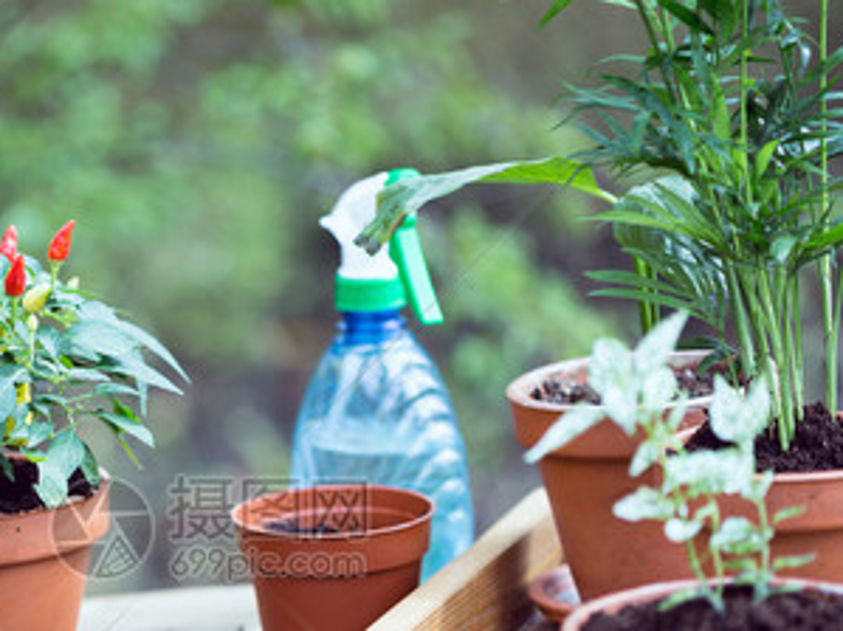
Query: teleop here, will the spray bottle fit between the pads at 0.2 m open?
(A) No (B) Yes
Result: B
